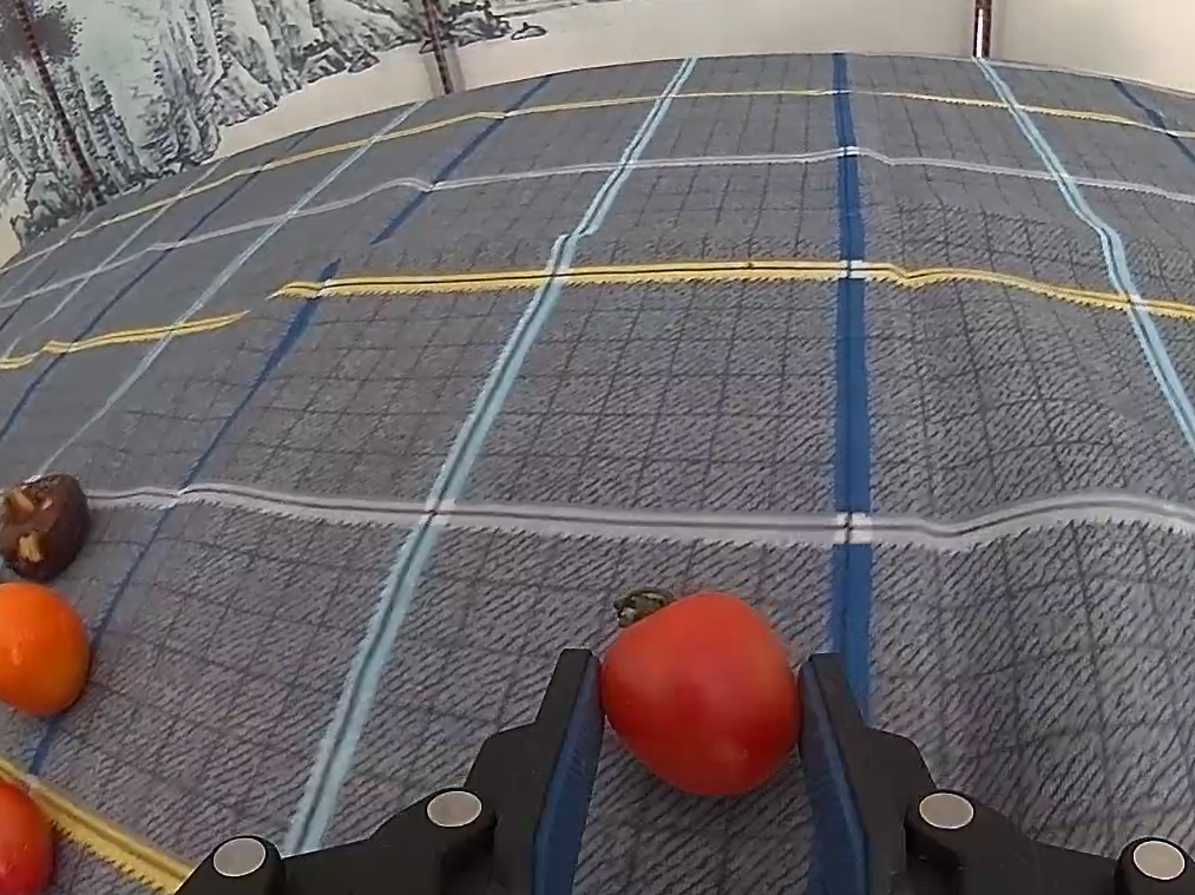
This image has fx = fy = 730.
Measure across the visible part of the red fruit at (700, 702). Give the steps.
Physical span ≈ 3.4 cm
Endpoints: (700, 591), (700, 795)
Span in the image = 795 - 591 = 204 px
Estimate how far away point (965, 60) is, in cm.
43.1
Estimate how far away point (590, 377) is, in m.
0.213
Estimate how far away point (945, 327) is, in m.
0.213
